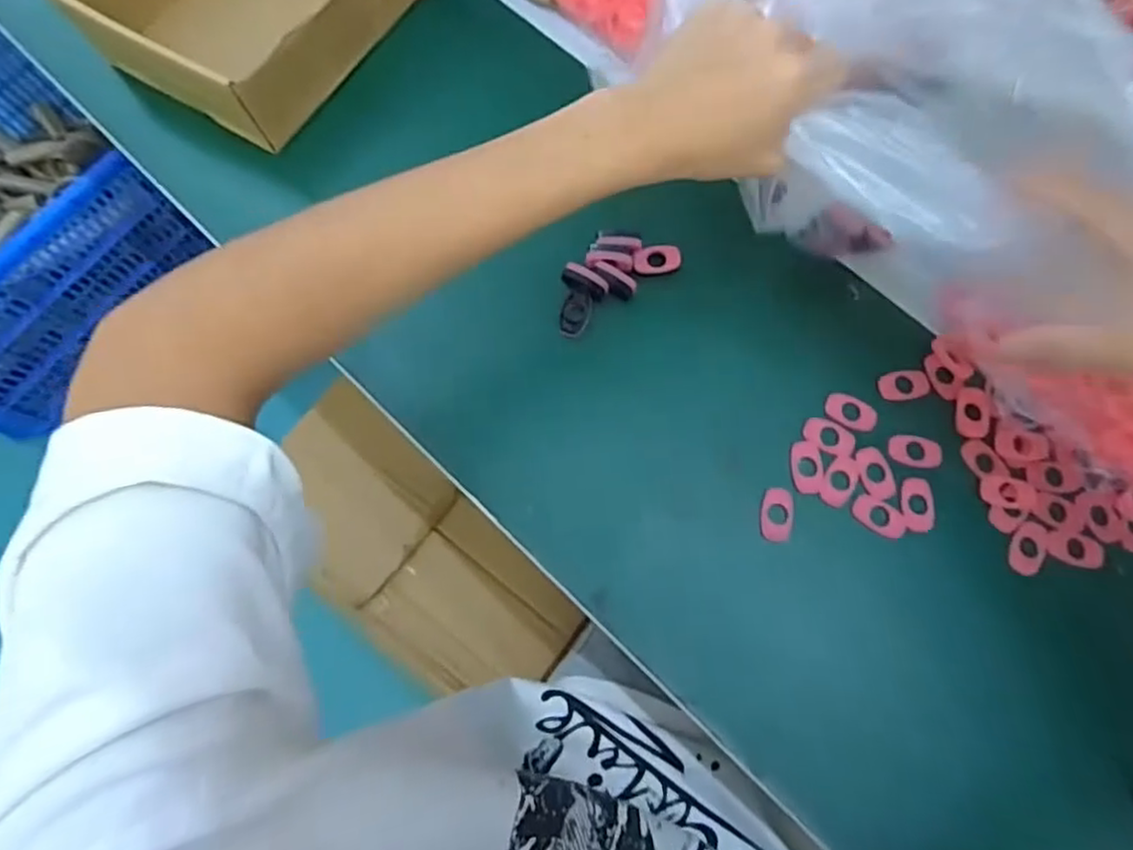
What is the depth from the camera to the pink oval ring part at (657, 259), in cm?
47.3
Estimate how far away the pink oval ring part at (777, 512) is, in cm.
42.6
